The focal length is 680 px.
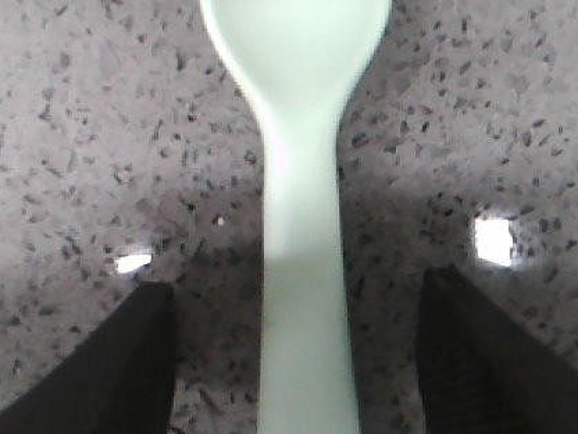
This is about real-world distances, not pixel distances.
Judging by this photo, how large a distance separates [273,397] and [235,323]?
16 millimetres

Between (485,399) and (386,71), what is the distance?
0.202ft

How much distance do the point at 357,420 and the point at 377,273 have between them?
1.07 inches

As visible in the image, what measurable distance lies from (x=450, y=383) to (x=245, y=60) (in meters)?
0.06

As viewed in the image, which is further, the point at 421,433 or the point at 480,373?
the point at 421,433

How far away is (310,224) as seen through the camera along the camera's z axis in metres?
0.12

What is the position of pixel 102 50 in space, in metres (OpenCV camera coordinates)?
(-0.036, -0.032, 0.128)

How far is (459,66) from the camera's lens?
0.12 metres

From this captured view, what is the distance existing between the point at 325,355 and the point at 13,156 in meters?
0.07

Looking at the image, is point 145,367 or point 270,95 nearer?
point 145,367

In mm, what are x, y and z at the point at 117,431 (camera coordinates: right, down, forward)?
(-20, 25, 85)

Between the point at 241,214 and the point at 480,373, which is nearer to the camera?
the point at 480,373

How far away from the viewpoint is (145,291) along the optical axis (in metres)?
0.11

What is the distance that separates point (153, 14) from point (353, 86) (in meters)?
0.04

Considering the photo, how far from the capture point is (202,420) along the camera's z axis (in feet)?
0.45

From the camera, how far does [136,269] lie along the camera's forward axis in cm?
13.4

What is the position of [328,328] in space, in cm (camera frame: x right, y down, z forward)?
(0.7, 2.0, 12.5)

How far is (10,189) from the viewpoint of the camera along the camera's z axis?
134 mm

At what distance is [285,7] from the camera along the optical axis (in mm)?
119

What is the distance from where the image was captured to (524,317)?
5.16 inches

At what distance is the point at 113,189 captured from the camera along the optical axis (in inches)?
5.21
